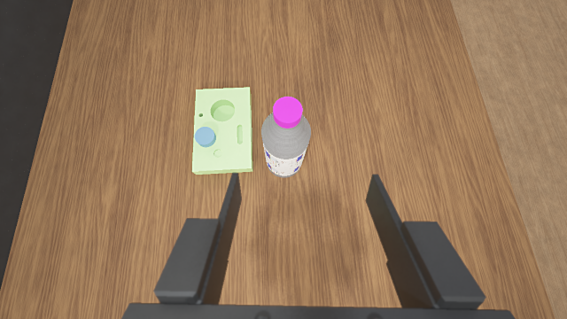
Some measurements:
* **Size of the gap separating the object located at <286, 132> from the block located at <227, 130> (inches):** 0.9 inches
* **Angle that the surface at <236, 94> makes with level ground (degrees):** 0°
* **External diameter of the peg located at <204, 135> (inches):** 1.3 inches
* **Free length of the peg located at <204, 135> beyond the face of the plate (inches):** 0.5 inches
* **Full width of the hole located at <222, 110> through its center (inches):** 1.7 inches
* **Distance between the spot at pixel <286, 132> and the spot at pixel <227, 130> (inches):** 7.0 inches
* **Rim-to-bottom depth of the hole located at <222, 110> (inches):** 0.8 inches
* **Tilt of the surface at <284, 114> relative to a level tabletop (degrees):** 0°
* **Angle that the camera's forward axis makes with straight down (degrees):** 17°
